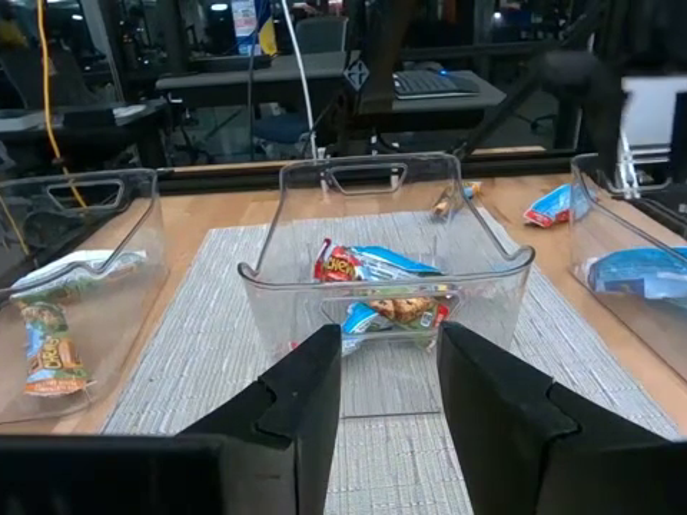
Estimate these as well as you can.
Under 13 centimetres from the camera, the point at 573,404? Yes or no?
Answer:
Yes.
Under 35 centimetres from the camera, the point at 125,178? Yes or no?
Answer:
No.
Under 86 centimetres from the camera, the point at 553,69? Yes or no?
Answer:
Yes.
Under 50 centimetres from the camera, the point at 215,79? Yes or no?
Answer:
No.
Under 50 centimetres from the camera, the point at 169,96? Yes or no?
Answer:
No.
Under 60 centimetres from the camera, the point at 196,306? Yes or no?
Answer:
Yes.
